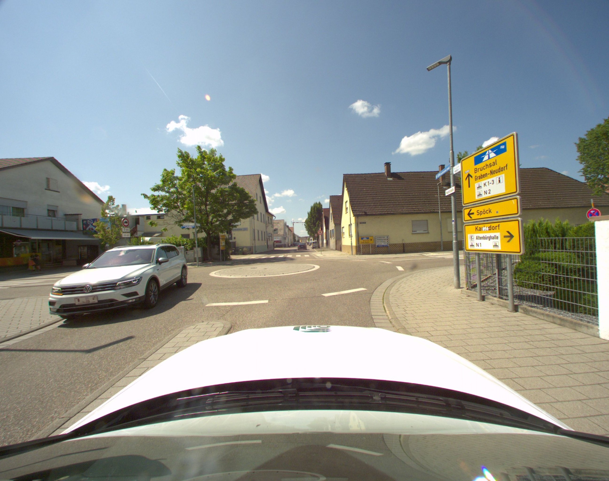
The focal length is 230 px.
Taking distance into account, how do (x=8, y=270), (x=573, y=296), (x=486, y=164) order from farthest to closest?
(x=8, y=270), (x=486, y=164), (x=573, y=296)

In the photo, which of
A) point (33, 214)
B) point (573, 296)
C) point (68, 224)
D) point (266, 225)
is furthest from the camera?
point (266, 225)

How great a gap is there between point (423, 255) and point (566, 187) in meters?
20.4

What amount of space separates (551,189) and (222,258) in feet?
115

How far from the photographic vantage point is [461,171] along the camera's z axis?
5.45 metres

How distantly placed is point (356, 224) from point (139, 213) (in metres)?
35.3

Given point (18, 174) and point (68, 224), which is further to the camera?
point (68, 224)

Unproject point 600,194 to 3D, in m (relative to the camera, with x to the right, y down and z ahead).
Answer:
(30.37, -4.59, 23.71)

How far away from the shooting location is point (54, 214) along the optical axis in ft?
73.2

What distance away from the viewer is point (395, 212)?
865 inches

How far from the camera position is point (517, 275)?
19.5 ft

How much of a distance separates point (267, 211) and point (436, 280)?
41140 mm

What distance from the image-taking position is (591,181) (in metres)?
20.7

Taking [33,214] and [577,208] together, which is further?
[577,208]

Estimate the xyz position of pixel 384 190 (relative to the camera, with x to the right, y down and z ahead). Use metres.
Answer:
(8.07, -5.14, 24.18)

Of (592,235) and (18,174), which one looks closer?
(592,235)

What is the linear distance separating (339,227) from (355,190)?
1205cm

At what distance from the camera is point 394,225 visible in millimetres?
22225

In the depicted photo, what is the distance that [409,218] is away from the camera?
22285 millimetres

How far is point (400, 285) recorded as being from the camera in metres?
7.05

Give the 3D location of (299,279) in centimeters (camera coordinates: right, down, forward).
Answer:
(-38, 156, 887)

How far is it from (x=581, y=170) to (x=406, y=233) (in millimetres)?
16651

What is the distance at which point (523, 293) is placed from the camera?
17.4 feet
